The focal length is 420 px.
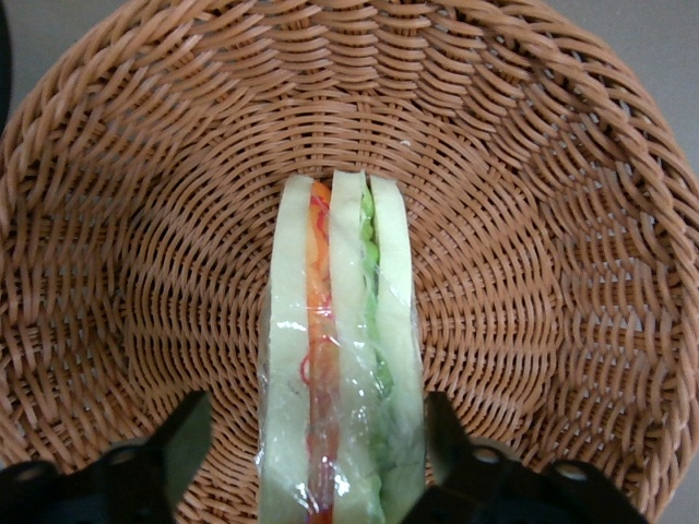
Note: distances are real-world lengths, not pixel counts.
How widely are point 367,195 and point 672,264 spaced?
115 millimetres

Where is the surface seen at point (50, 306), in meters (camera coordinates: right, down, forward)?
(-0.134, 0.017, 0.186)

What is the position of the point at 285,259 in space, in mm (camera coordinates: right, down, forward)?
(-23, -3, 144)

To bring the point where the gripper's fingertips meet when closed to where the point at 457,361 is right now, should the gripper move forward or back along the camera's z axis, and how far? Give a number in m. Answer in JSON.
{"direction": "forward", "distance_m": 0.041}

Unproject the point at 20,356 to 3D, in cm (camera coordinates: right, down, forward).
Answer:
(-14.2, 3.8, 18.0)

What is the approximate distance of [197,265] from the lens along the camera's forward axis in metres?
0.204

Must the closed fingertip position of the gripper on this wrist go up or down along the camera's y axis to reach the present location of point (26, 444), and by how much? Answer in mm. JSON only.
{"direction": "down", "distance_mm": 25}

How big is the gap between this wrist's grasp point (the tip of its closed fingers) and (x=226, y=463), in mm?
92

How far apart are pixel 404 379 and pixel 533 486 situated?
45mm

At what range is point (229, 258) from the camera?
0.667 ft

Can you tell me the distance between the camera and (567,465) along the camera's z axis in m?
0.101

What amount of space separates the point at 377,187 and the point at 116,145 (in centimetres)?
11.0

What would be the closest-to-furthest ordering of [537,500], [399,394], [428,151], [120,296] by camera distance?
[537,500] < [399,394] < [428,151] < [120,296]

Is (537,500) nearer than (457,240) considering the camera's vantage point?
Yes

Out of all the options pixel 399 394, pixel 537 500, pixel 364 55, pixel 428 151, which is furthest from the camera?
pixel 428 151

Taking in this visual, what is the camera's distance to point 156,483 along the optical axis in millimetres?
95

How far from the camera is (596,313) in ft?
0.607

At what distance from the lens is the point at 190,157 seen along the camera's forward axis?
19.6cm

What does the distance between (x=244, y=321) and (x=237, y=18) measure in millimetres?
130

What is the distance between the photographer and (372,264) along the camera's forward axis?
0.148 meters

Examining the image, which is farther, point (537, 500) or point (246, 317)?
point (246, 317)

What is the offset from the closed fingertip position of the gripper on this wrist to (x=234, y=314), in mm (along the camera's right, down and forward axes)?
(-46, -29, 44)

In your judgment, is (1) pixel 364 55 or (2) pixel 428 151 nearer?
(1) pixel 364 55

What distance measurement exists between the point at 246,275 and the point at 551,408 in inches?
6.37

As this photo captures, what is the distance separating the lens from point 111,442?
0.206 meters

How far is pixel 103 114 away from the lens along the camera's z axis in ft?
0.533

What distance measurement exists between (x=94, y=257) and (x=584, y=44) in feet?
0.713
